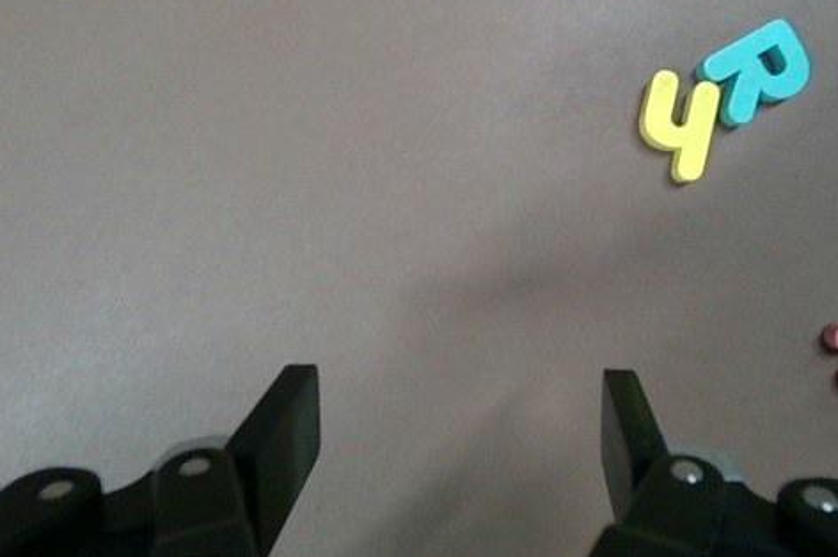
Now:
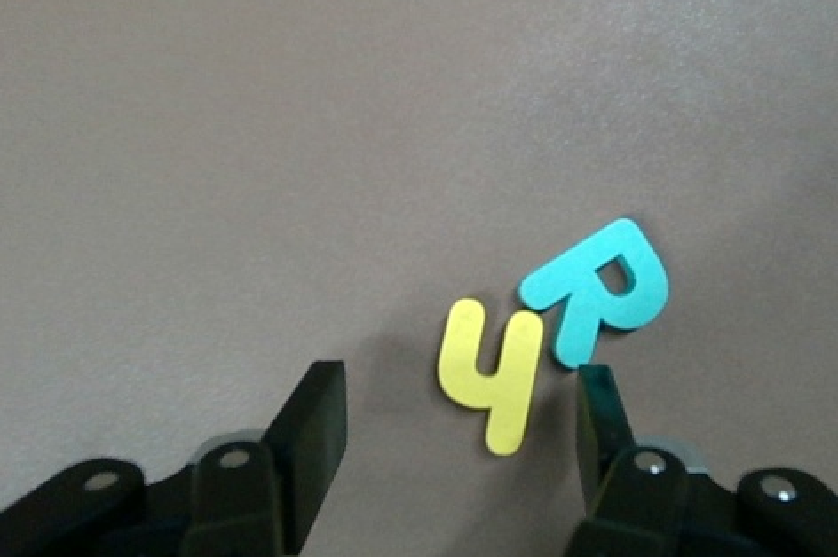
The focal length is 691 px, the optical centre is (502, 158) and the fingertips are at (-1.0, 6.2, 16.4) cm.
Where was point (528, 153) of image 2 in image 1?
out of view
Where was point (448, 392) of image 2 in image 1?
[650, 135]
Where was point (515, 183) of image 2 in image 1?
out of view
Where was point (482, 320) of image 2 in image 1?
[676, 86]
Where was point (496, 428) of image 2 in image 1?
[684, 162]
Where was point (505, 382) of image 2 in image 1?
[691, 130]
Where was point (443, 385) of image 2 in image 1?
[646, 130]
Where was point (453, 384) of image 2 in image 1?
[654, 129]
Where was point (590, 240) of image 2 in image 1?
[754, 34]
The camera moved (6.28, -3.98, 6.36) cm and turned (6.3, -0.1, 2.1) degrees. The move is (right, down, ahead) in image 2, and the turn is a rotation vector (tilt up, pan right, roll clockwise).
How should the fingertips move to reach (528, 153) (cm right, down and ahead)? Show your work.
Same point in image 1: out of view, so can't triangulate
Estimated depth: about 18.1 cm
Right of the camera = (x - centre x) * depth / focal length = (528 - 502) * 18.1 / 691 = 0.7 cm
Down from the camera = (y - centre y) * depth / focal length = (153 - 158) * 18.1 / 691 = -0.1 cm
From the fingertips = (right, down, depth) - fingertips = (0.7, -0.1, 18.1) - (-1.0, 6.2, 16.4) = (1.7, -6.3, 1.7) cm
Between the fingers? no
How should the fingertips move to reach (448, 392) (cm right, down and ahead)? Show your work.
Same point in image 1: (650, 135)
Lens distortion: small
Without the rotation = (650, 135) rotated by (-6.3, 0.1, -2.1) degrees = (652, 206)
Disparity in x = 652 - 448 = 204 px
Pixels from centre = 652 - 502 = 150 px
Depth = (focal length * move right - pixels from centre * move ahead) / disparity = (691 * 6.28 - 150 * 6.36) / 204 = (4339.48 - 954) / 204 = 3385.48 / 204 = 16.6 cm
Right of the camera = (x - centre x) * depth / focal length = (448 - 502) * 16.6 / 691 = -1.3 cm
Down from the camera = (y - centre y) * depth / focal length = (392 - 158) * 16.6 / 691 = 5.6 cm
From the fingertips = (right, down, depth) - fingertips = (-1.3, 5.6, 16.6) - (-1.0, 6.2, 16.4) = (-0.3, -0.6, 0.2) cm
Between the fingers? yes
